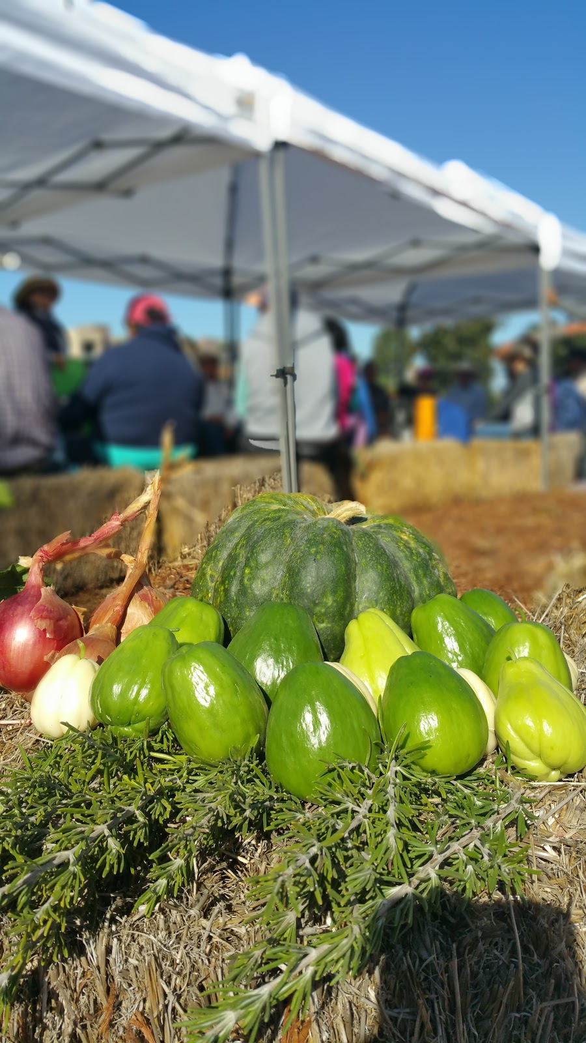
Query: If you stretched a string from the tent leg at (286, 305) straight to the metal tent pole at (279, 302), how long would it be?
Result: approx 0.03 m
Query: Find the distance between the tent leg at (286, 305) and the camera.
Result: 3.88 m from the camera.
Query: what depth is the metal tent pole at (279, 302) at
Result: It's roughly 3.90 m from the lens.
